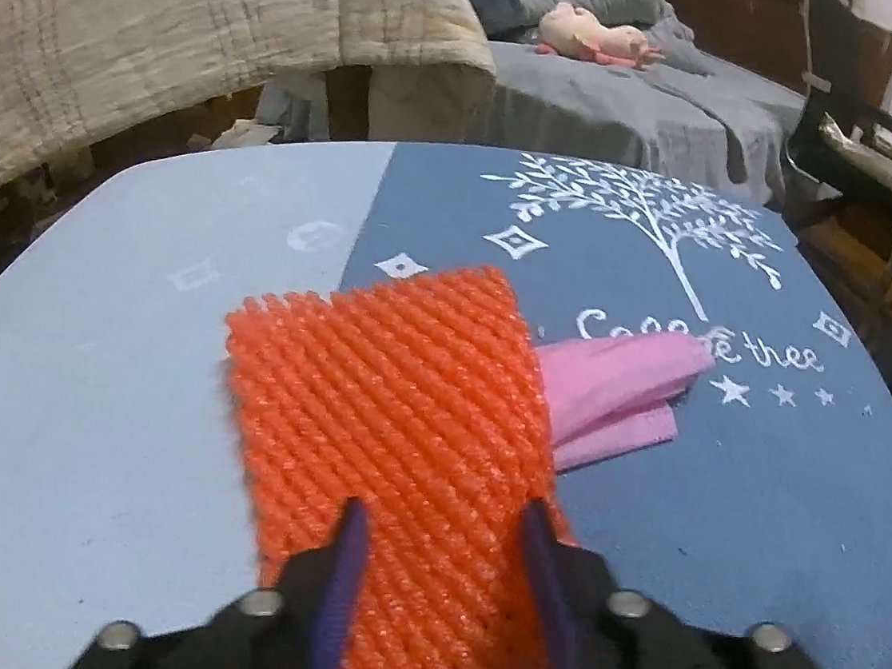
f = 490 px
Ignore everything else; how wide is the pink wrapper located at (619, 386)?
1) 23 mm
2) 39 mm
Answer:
2
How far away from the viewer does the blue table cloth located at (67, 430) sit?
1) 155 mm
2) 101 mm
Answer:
1
